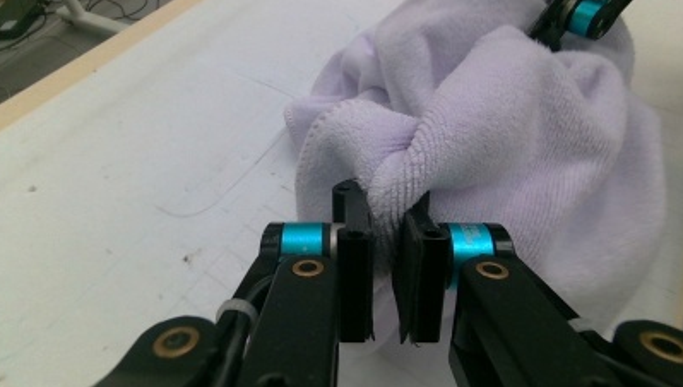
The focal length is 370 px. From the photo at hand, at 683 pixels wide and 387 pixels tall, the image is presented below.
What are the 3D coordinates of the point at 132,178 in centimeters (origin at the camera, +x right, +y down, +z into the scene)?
(-15.8, -1.1, 28.0)

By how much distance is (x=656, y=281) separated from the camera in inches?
8.21

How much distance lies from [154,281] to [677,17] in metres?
0.504

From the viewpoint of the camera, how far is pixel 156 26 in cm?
41.8

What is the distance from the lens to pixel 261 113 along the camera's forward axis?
31.3 centimetres

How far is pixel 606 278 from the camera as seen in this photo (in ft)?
0.412

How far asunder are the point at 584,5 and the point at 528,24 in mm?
23

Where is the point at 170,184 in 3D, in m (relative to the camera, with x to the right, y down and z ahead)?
(-0.127, -0.007, 0.274)

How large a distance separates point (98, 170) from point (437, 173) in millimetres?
285

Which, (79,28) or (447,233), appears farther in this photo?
(79,28)

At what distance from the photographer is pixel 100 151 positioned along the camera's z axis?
11.79 inches

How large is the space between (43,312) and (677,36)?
540 millimetres

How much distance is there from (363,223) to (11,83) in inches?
76.44

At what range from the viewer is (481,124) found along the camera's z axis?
98 mm

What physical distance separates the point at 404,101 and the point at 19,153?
1.068ft

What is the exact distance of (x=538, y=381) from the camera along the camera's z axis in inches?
1.88

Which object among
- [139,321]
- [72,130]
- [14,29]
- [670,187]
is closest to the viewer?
[139,321]

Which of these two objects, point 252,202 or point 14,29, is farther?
point 14,29

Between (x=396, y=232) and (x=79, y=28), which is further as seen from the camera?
(x=79, y=28)

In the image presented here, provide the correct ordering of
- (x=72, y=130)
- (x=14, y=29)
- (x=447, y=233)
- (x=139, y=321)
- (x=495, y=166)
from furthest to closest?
1. (x=14, y=29)
2. (x=72, y=130)
3. (x=139, y=321)
4. (x=495, y=166)
5. (x=447, y=233)

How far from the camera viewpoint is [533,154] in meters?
0.117

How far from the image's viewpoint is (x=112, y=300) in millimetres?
224

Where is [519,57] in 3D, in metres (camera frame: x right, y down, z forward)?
(0.057, -0.044, 0.118)
